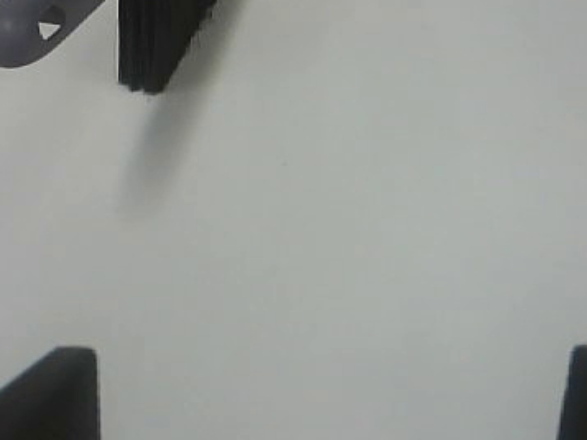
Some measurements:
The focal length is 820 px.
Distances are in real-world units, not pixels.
Kindly provide the distance between pixel (262, 419) and pixel (204, 383). -> Around 1.3 inches, point to point.
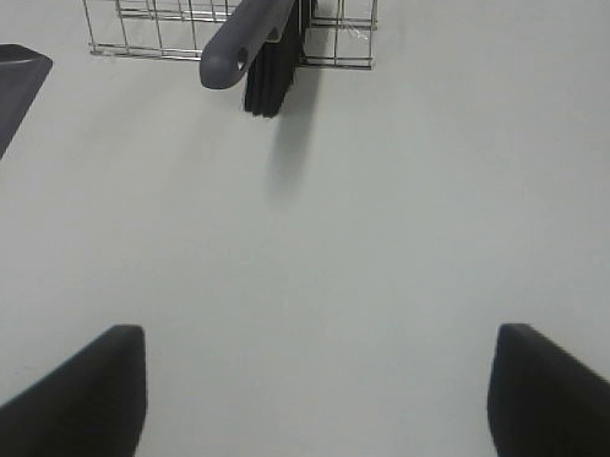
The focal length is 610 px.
Kindly provide the distance between pixel (30, 402) and pixel (584, 287). -> Around 16.4 inches, point to point.
